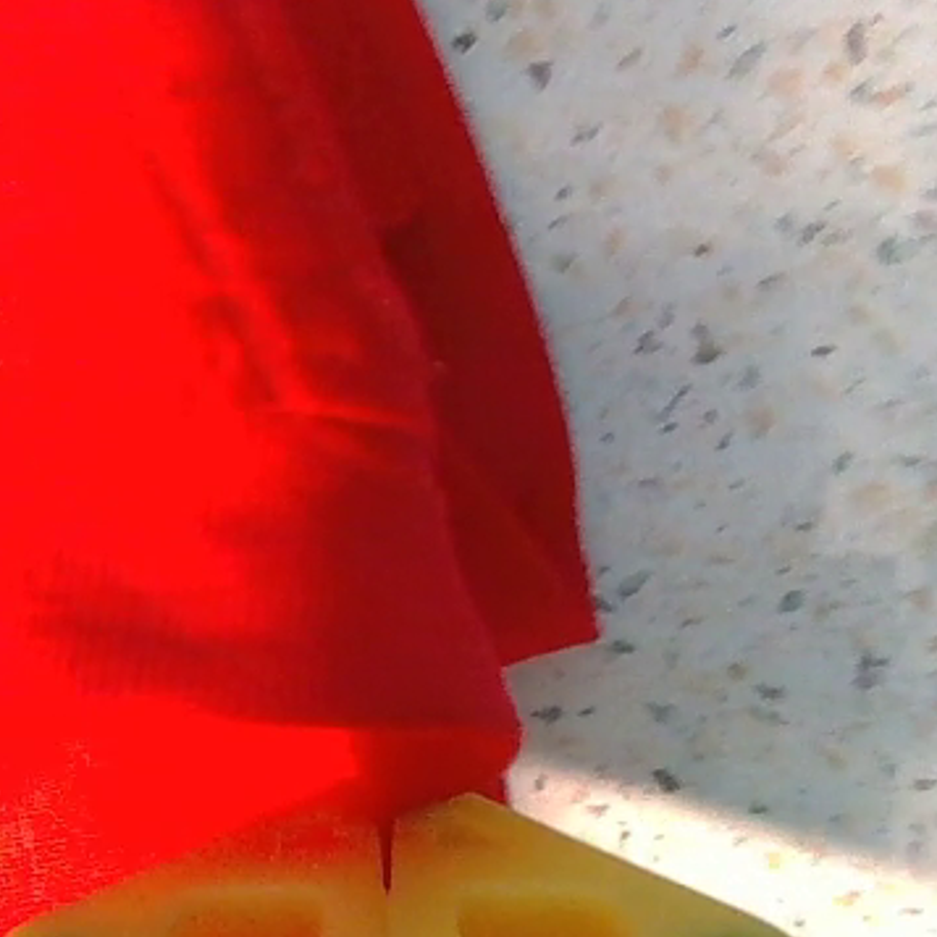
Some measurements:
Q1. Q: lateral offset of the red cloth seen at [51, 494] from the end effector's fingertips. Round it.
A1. left: 3 cm

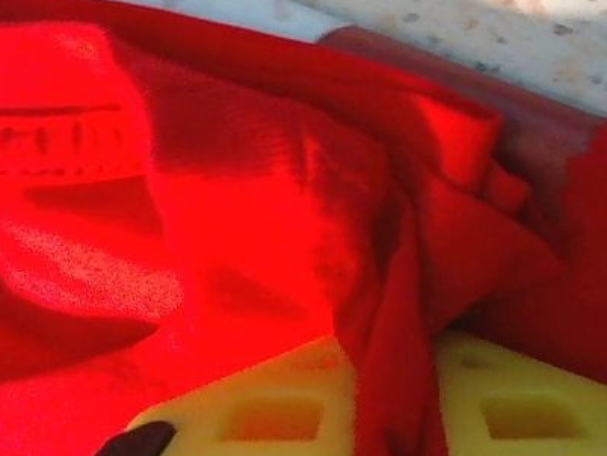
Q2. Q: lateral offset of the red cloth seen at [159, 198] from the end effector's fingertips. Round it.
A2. left: 4 cm

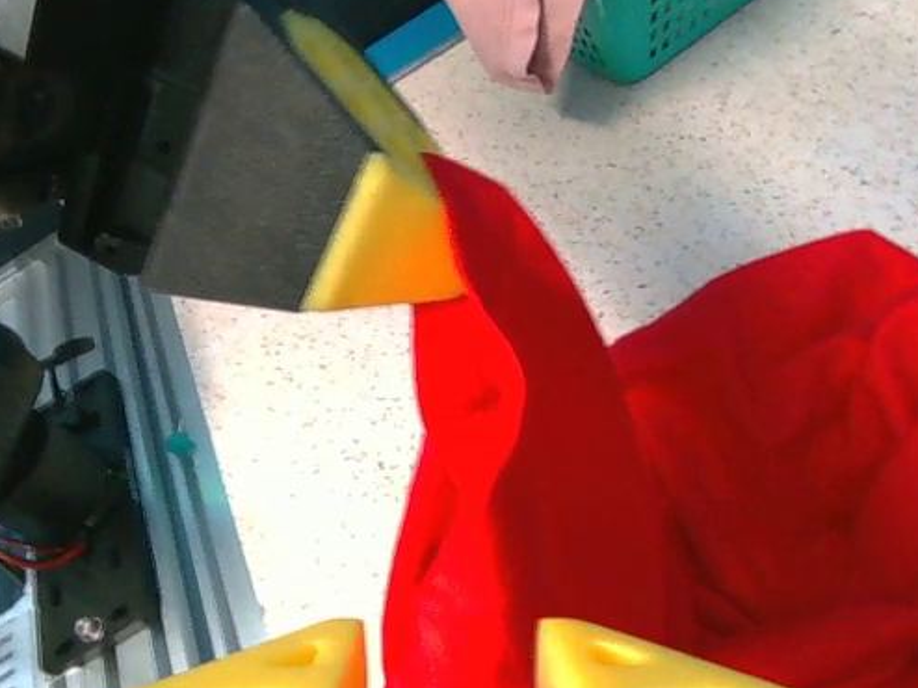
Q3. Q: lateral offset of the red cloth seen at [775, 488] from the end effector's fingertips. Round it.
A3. right: 13 cm

